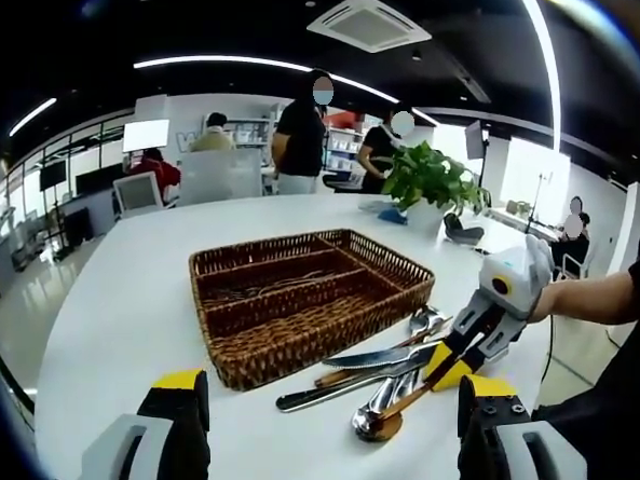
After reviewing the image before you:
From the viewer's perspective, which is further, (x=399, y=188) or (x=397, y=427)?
(x=399, y=188)

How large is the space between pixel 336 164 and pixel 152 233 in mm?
5004

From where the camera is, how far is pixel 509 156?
3.324 m

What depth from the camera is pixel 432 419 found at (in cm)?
15.5

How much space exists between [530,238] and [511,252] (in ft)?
0.098

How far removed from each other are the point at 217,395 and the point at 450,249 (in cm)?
69.0

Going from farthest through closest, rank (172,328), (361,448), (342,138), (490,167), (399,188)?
(342,138) → (490,167) → (399,188) → (172,328) → (361,448)

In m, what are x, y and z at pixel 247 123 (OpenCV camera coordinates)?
(-1.463, -2.351, 3.984)

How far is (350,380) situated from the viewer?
0.203 metres

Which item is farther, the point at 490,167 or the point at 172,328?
the point at 490,167

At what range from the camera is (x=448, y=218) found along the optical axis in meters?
0.719

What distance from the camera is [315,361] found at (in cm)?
22.7

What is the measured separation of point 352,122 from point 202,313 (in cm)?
576.0

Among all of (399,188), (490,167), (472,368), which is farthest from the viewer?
(490,167)

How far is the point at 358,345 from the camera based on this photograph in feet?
0.848

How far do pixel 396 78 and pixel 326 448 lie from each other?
15.460 feet

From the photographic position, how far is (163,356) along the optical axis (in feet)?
0.657

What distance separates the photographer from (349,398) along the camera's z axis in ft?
0.611

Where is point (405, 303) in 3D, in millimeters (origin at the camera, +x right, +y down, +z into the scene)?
(119, 88, 295)

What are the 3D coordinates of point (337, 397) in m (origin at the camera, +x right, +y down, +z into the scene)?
(0.015, 0.156, 0.187)

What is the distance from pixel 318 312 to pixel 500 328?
0.239 metres

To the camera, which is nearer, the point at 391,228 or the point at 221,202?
the point at 391,228

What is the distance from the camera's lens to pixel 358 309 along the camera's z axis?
318mm
